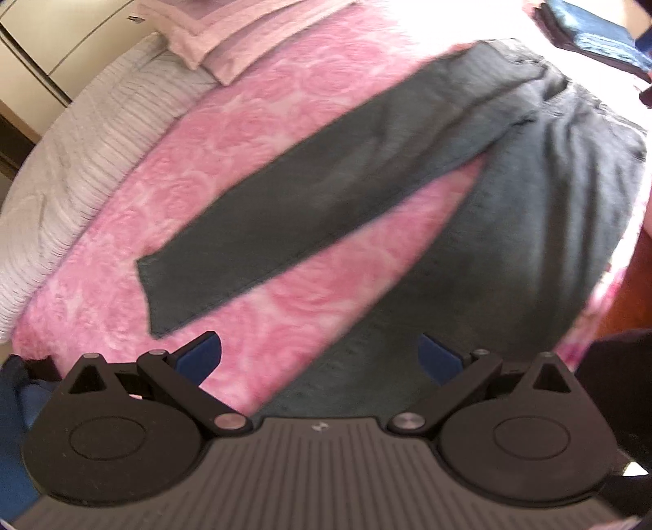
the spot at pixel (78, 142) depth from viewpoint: 507 mm
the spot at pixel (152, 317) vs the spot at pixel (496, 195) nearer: the spot at pixel (496, 195)
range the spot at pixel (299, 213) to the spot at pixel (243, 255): 90 mm
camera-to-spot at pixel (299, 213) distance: 381 mm
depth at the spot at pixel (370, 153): 390 mm
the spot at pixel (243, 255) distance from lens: 386 mm
